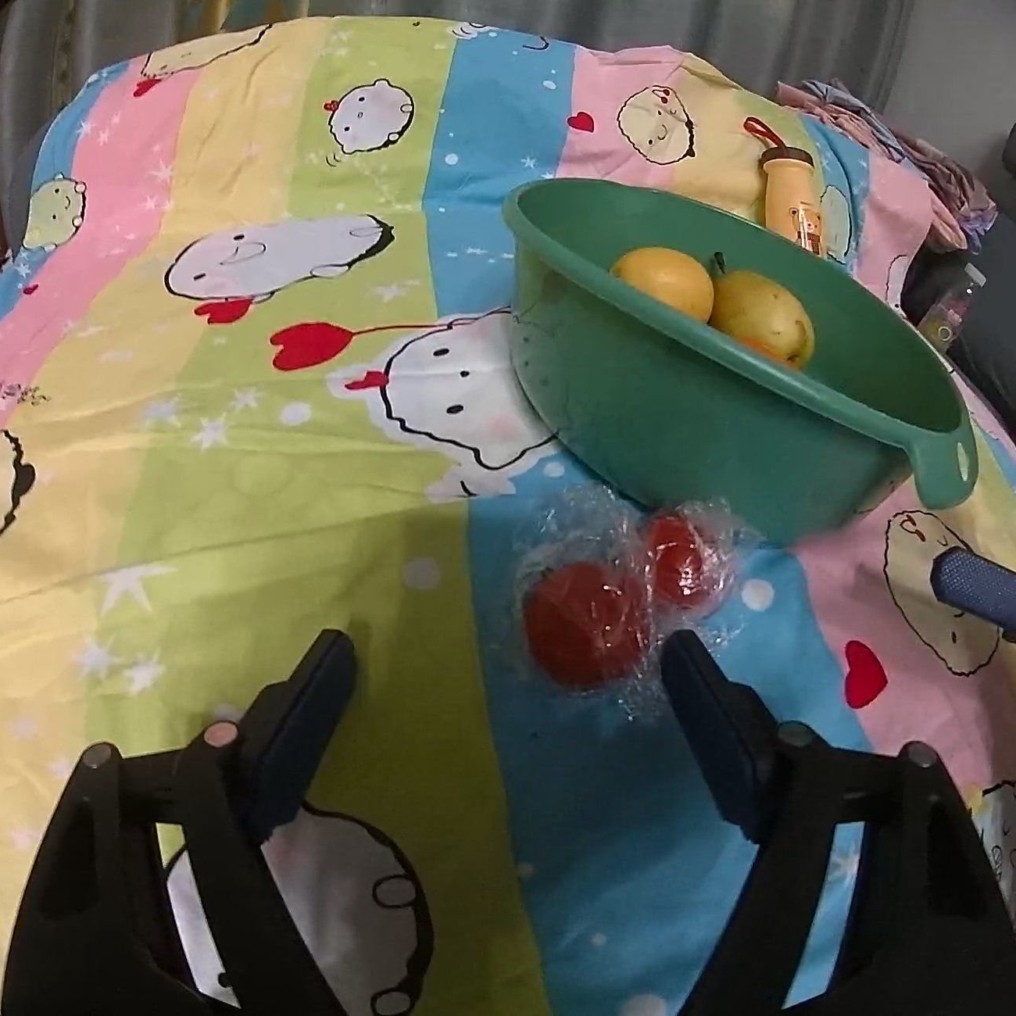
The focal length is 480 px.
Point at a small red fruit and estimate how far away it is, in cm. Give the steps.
Pixel: (585, 619)
Edge pixels: (574, 562), (599, 685)
Span in pixels = sqrt((599 - 574)^2 + (685 - 562)^2) = 126 px
Actual span ≈ 3.2 cm
Depth = focal length * actual span / span in pixels = 480 * 3.2 / 126 = 12.2 cm
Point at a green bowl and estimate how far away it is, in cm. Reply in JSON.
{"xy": [668, 407], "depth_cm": 11.9}
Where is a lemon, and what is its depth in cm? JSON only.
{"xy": [663, 273], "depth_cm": 21.2}
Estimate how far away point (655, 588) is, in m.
0.12
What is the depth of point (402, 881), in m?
0.09
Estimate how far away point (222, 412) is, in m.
0.17
